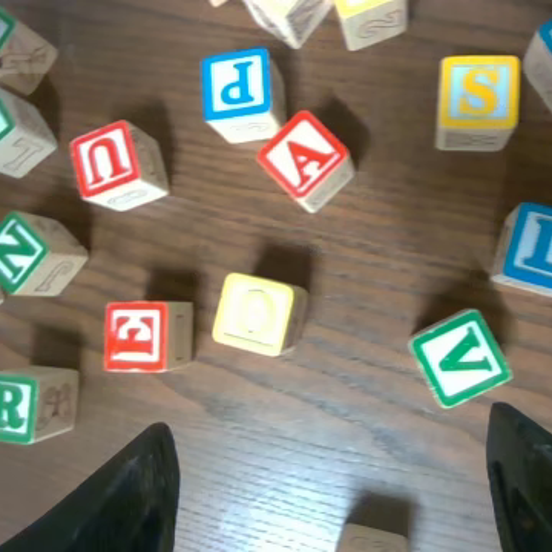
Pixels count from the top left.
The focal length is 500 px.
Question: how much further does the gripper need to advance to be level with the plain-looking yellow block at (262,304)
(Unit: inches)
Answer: Something like 4.4 in.

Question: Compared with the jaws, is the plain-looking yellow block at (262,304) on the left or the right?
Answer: The plain-looking yellow block at (262,304)? left.

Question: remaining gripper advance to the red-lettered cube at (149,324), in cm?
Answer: About 11.5 cm, forward only.

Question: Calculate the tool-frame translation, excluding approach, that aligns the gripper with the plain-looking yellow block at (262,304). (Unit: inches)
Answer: It's 0.9 in to the left and 1.0 in down in the gripper's frame.

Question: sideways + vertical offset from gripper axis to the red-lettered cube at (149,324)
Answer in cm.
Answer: In gripper coordinates, pointing the fingers straight at the red-lettered cube at (149,324) calls for a shift of 7.3 cm to the left and 3.9 cm down.

